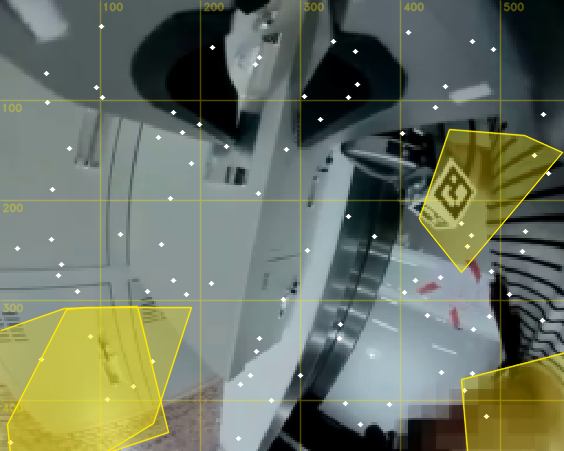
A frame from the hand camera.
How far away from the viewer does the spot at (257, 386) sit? Close to 93.2 cm.
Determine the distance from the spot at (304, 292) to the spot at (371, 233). Approximately 37.6 cm.
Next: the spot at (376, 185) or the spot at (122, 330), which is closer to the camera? Closer: the spot at (122, 330)
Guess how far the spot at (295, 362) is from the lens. Estimated at 78.2 cm.
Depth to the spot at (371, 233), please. Roughly 72.5 cm from the viewpoint.
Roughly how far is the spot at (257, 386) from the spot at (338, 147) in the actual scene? Around 143.7 cm, point to point.
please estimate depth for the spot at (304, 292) Approximately 73.7 cm.
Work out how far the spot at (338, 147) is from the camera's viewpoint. That's 64.5 cm.
